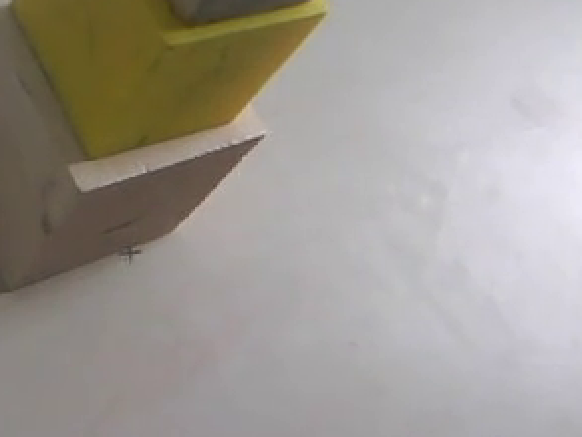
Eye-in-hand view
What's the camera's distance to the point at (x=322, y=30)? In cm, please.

50.3 centimeters.

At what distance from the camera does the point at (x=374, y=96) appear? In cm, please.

50.1 centimeters.

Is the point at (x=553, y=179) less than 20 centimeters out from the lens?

No.

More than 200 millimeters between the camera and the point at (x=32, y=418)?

Yes.

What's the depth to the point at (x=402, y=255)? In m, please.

0.462 meters.

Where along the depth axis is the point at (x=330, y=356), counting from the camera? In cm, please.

41.5 centimeters.

